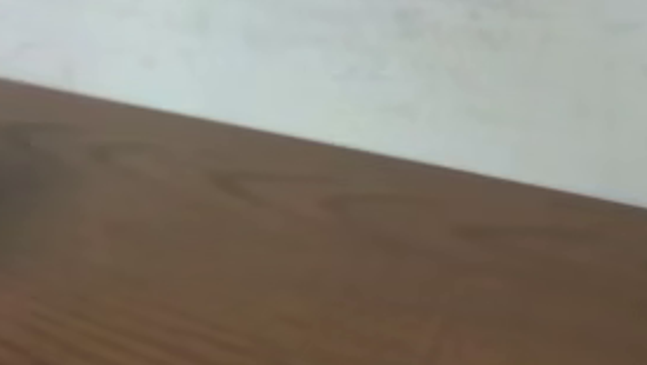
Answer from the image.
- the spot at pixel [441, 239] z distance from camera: 20.9 in
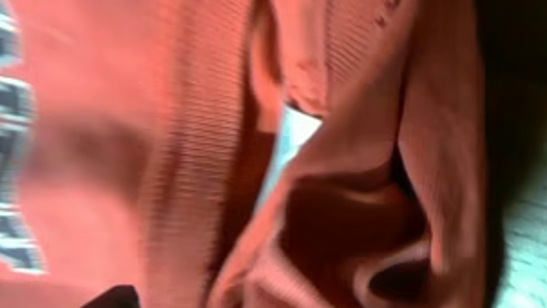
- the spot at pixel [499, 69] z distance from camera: 5.7 in
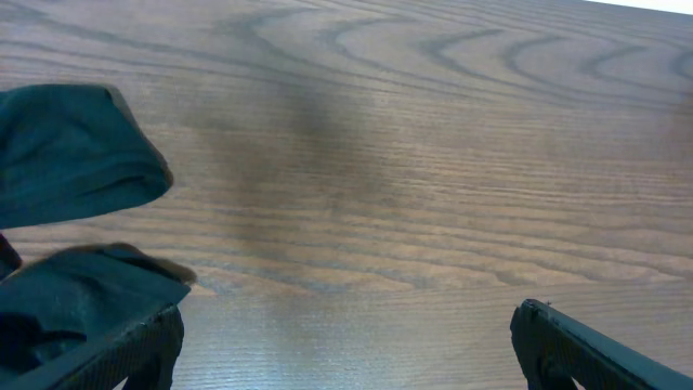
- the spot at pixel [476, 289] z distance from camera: 12.2 in
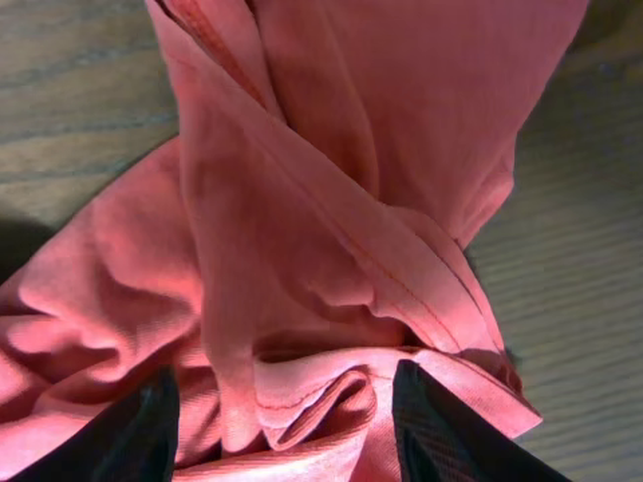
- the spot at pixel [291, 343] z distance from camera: 4.7 in
